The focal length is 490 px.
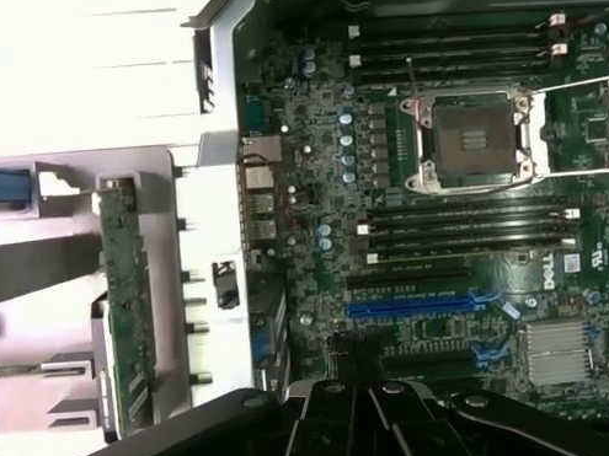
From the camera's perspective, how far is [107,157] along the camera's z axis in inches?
14.46

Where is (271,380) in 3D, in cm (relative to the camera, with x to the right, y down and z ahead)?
(-1.7, 7.7, 24.8)

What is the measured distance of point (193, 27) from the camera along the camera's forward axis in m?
0.210

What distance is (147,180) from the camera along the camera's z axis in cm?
36.7

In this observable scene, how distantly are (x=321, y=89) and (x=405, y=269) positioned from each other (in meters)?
0.143

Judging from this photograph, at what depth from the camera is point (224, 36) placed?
0.211 meters

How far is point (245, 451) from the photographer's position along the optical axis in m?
0.099

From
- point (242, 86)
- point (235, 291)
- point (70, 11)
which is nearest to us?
point (235, 291)

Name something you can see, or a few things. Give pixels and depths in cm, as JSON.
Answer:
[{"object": "holder", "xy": [165, 266], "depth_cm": 36.9}, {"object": "gpu", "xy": [126, 302], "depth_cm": 30.9}]

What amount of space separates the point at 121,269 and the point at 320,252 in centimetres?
13.3

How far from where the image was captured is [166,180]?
366 mm

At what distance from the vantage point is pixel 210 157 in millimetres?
203

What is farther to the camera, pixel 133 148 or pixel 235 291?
pixel 133 148

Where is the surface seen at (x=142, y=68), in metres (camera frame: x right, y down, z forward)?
(-0.122, -0.121, 0.365)

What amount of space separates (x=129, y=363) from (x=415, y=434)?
0.870 ft

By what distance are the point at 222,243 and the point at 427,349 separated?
0.212 metres

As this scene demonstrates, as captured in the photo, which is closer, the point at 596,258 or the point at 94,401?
the point at 596,258

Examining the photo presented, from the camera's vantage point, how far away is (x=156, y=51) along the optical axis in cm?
36.3
